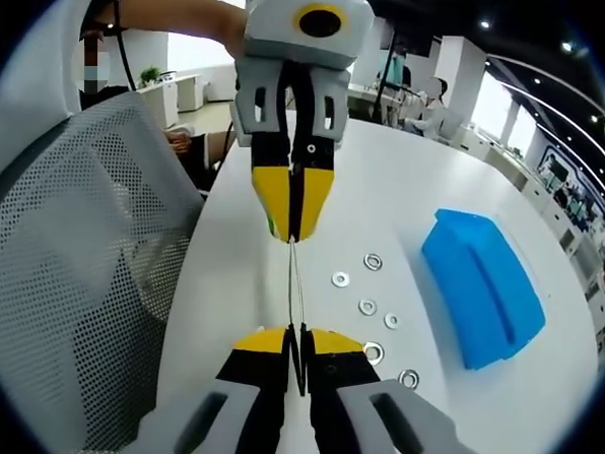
Determine the additional camera distance of the spot at (462,241) over the spot at (325,60). Answer in a sentence.
Answer:
Relative to the spot at (325,60), the spot at (462,241) is further back by 4.5 cm.
For my depth test, please say which of the spot at (143,175) and the spot at (384,176) is the farther object. Answer in a sentence.
Answer:
Comparing how far the spot at (143,175) and the spot at (384,176) are from the camera, the farther is the spot at (384,176).
So how far away from us is the spot at (333,361) in this picture? Answer in a sentence.
Answer:
The distance between the lens and the spot at (333,361) is 7.2 cm.
Give the 3D distance separating the spot at (462,241) and the spot at (333,361). Answer in a sentence.
Answer:
Measured point to point, the spot at (462,241) and the spot at (333,361) are 16.4 cm apart.
Looking at this photo, what's the depth of the spot at (377,63)? Answer in a sentence.
Answer:
The spot at (377,63) appears at a camera distance of 287.8 cm.
Depth to the spot at (376,101), please. Answer in a sentence.
Answer:
The spot at (376,101) appears at a camera distance of 164.8 cm.
